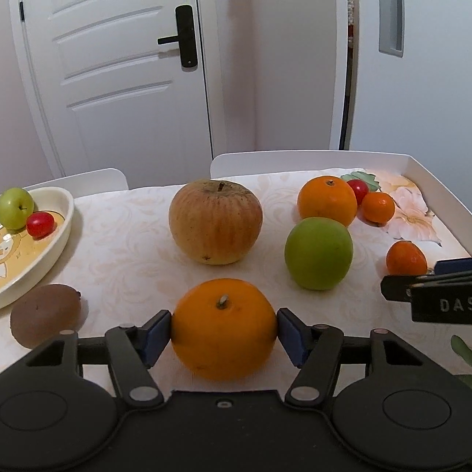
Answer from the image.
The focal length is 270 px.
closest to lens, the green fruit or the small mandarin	the green fruit
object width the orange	0.054m
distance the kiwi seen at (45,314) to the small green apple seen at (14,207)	0.192m
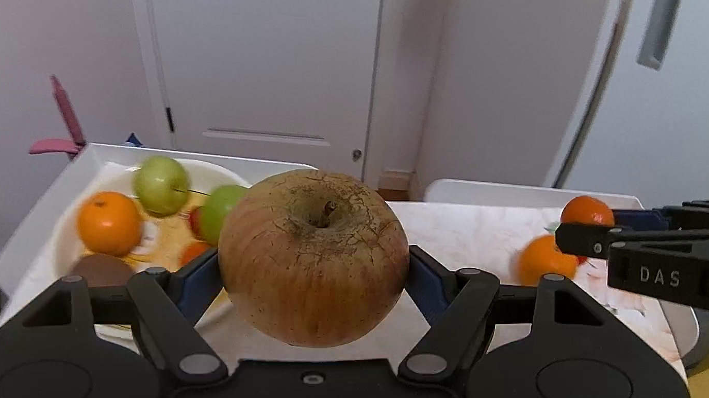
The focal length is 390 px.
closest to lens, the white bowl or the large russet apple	the large russet apple
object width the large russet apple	0.066m
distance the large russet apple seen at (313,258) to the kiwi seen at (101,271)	0.226m
